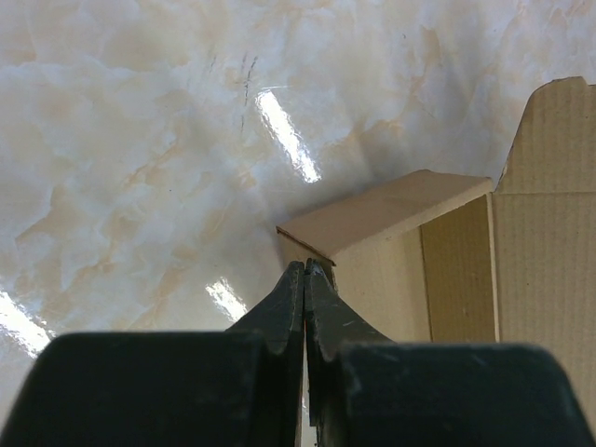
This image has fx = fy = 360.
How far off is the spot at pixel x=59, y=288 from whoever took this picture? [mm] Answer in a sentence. Seen from the camera, the spot at pixel x=59, y=288 lies at a depth of 158mm.
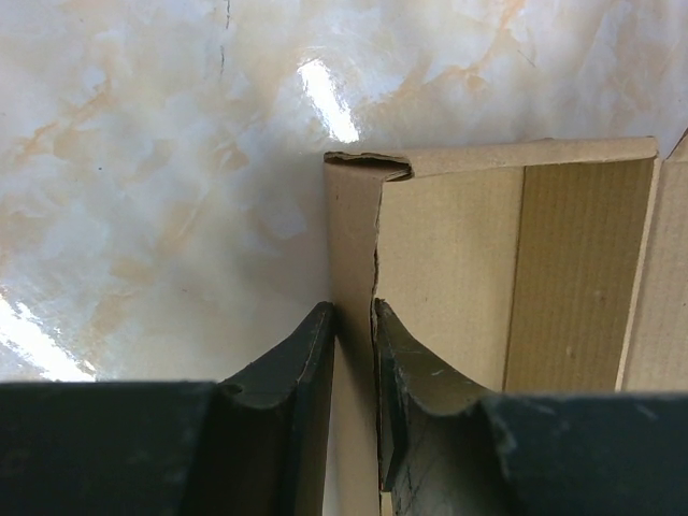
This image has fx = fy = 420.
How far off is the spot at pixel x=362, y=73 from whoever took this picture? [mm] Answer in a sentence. Seen from the camera, the spot at pixel x=362, y=73 lies at a depth of 139mm.
